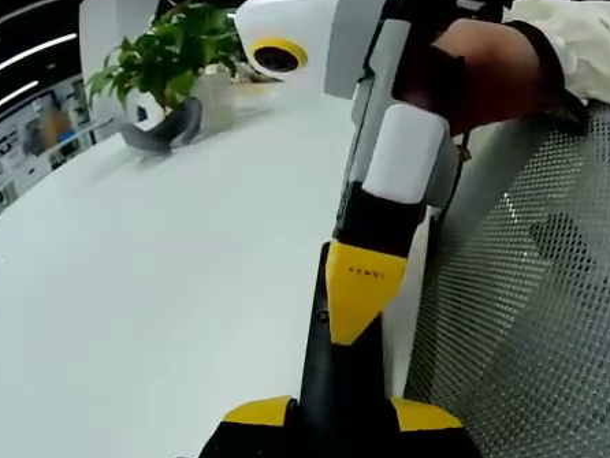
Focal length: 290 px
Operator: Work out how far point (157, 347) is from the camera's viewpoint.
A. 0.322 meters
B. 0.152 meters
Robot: B
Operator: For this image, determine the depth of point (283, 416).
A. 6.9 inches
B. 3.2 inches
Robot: B
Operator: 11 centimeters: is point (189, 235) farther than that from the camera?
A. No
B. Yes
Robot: B
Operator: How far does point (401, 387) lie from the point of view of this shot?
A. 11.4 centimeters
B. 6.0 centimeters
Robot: A
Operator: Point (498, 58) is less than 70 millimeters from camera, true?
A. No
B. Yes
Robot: A
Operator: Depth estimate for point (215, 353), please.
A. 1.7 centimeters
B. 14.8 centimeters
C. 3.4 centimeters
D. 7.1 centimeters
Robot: B
